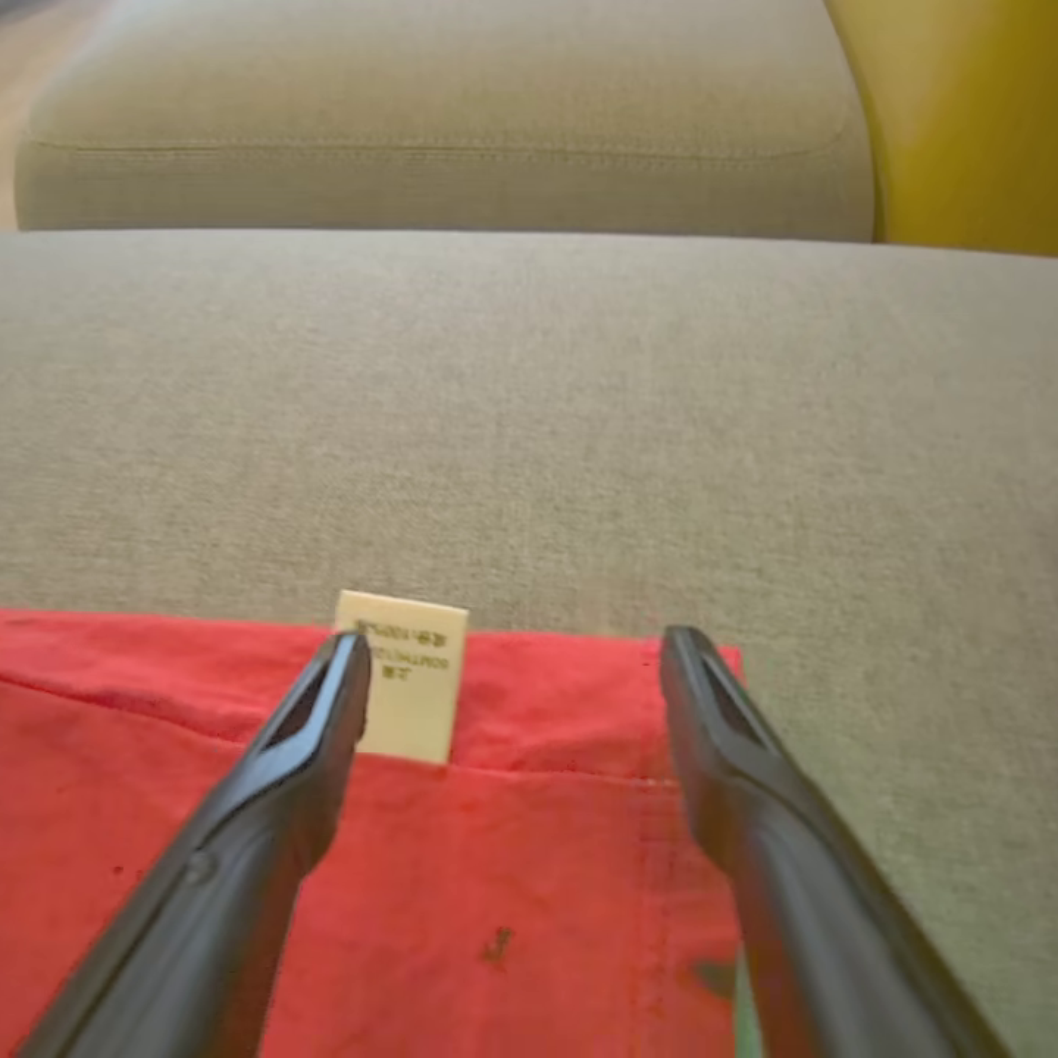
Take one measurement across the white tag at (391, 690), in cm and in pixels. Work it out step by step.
True size: about 3.3 cm
Endpoints: (382, 754), (404, 600)
Size in pixels = sqrt((404 - 382)^2 + (754 - 600)^2) = 156 px
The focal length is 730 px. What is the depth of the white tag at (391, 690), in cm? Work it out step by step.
Depth = focal length * true size / size in pixels = 730 * 3.3 / 156 = 15.4 cm
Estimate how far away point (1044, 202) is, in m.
0.370
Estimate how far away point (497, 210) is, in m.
0.457
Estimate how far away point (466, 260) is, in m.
0.294
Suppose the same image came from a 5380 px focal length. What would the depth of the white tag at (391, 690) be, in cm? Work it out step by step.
Depth = focal length * true size / size in pixels = 5380 * 3.3 / 156 = 113.8 cm
